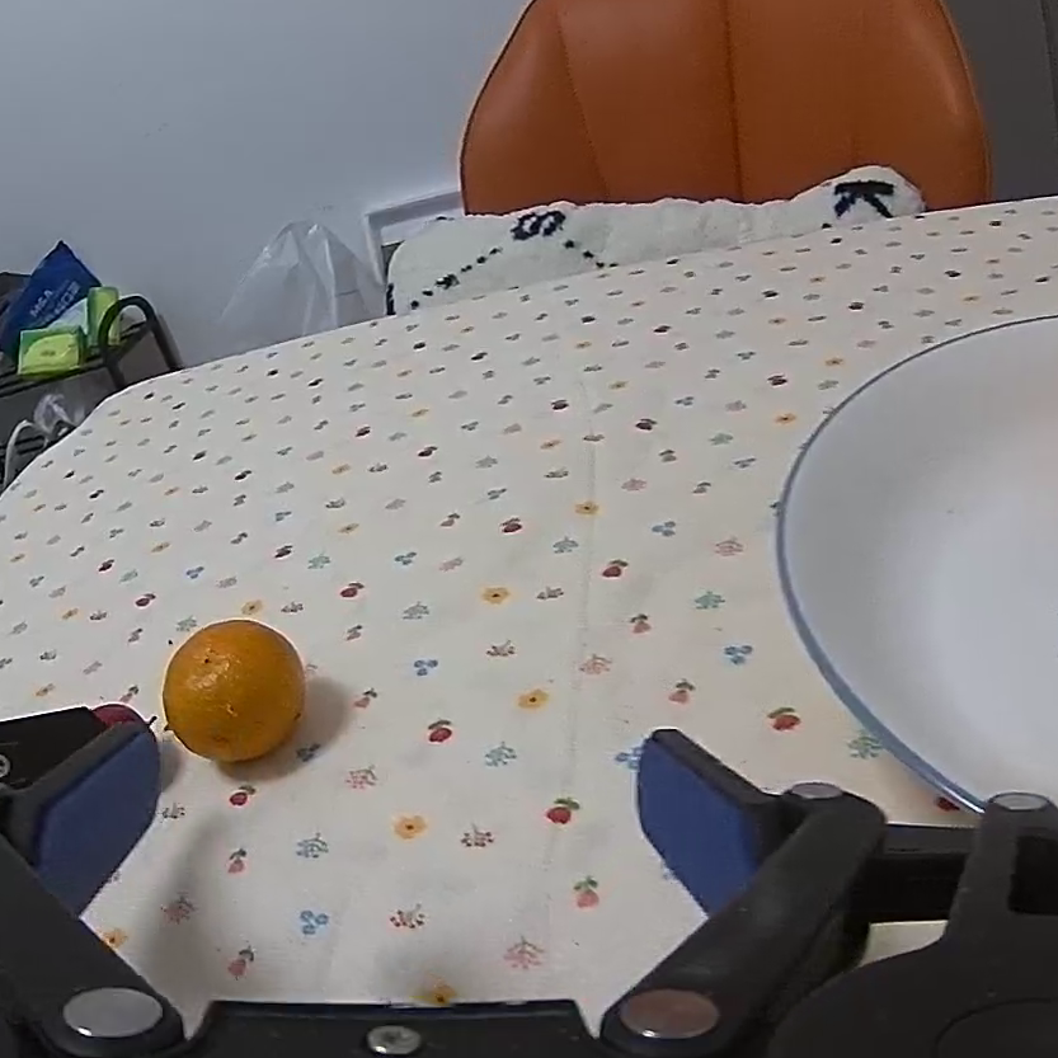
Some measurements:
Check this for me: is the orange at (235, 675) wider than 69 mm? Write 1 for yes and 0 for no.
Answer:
0
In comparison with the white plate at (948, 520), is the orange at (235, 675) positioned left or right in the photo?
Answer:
left
